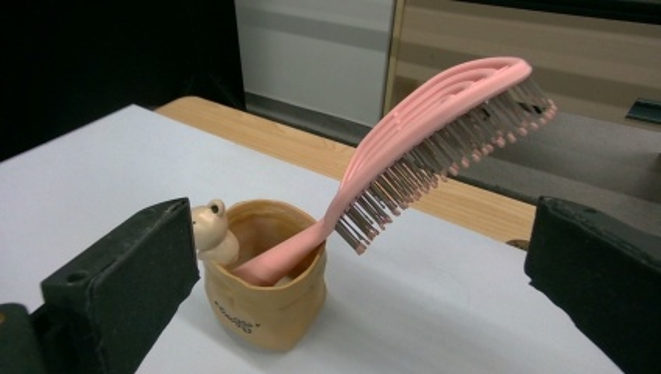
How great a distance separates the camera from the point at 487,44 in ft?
3.841

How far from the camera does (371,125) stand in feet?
5.037

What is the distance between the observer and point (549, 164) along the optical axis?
1.510m

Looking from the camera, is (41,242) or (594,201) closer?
(41,242)

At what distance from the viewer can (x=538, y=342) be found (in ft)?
0.785

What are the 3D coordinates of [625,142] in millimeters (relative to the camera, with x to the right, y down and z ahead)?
(1458, -217, 1655)

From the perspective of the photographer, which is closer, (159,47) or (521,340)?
(521,340)

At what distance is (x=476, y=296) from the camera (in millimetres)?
267

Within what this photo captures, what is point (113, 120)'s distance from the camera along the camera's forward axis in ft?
1.528

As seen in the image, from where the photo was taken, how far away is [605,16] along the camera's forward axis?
747 mm

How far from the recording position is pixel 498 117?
13.6 centimetres

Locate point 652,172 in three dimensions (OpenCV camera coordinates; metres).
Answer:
(1.415, -0.063, 1.477)

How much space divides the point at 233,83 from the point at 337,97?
47.6 centimetres

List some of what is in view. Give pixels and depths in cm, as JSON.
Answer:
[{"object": "pink hairbrush", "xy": [437, 136], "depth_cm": 14.3}, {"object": "tan cup", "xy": [267, 290], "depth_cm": 18.1}]

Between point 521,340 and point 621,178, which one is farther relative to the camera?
point 621,178

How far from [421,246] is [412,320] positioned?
7.4 centimetres

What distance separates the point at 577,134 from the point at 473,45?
0.944 metres

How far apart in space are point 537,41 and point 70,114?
1.646 meters
